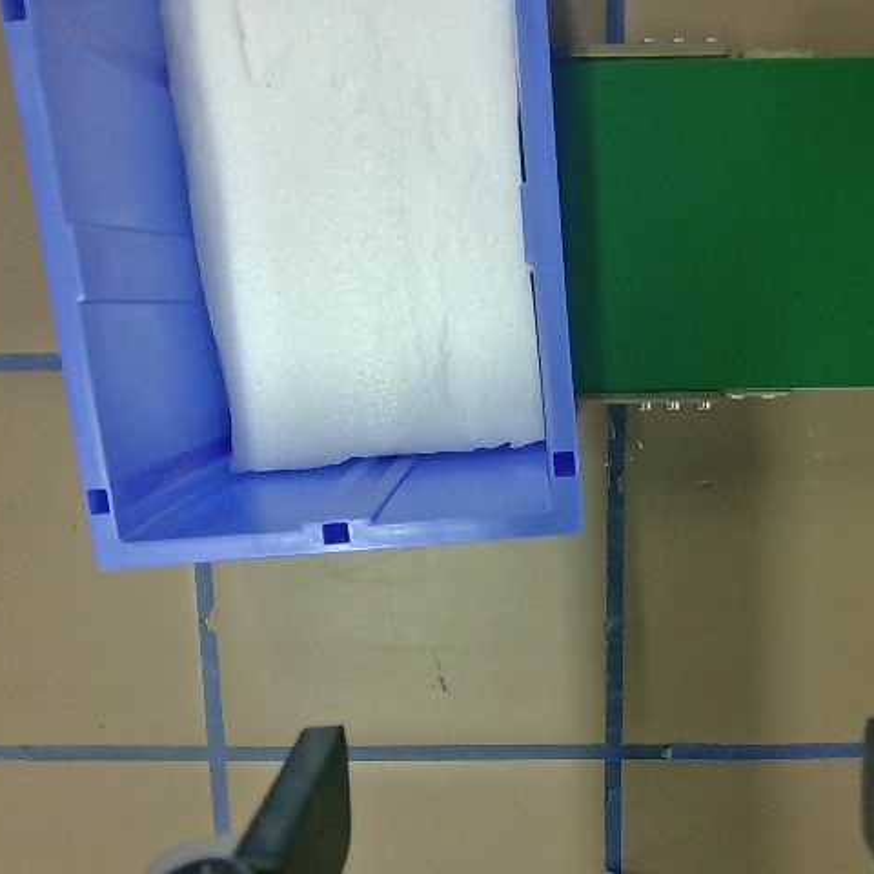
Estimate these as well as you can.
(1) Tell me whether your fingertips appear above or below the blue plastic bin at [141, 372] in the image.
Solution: Below.
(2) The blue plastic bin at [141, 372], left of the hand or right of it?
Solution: Left.
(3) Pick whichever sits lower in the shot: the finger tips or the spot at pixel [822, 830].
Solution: The spot at pixel [822, 830].
